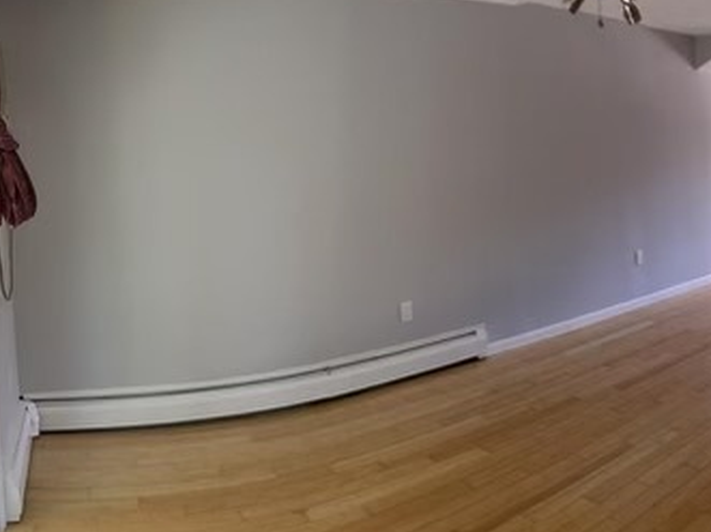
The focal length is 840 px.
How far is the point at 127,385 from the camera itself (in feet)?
14.6

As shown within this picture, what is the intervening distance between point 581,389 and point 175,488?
205cm

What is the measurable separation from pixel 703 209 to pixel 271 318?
455cm

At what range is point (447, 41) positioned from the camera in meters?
5.00

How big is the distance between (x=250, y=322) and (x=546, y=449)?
170 cm

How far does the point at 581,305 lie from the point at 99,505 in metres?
3.55

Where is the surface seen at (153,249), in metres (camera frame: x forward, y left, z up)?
(4.42, 0.94, 0.08)

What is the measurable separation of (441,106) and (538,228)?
1.15 meters

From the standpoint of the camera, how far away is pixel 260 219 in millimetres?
4487

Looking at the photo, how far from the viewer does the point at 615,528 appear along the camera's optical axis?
8.95 feet

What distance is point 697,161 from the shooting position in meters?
7.10

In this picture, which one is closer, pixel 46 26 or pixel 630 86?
pixel 46 26

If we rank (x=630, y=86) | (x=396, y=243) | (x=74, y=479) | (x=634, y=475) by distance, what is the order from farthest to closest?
(x=630, y=86) > (x=396, y=243) > (x=74, y=479) > (x=634, y=475)

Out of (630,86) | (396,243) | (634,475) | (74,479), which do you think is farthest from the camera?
(630,86)

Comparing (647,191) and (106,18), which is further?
(647,191)

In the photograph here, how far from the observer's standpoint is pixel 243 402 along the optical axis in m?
4.46

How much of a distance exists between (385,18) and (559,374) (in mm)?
2248

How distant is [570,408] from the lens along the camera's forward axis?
409 centimetres

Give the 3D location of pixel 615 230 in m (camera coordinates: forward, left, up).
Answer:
(6.17, -1.98, 0.27)

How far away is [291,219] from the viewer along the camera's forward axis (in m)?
4.53

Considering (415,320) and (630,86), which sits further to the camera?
(630,86)

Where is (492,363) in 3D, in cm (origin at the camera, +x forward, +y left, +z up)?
(509, -84, -60)

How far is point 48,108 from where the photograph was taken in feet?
14.3
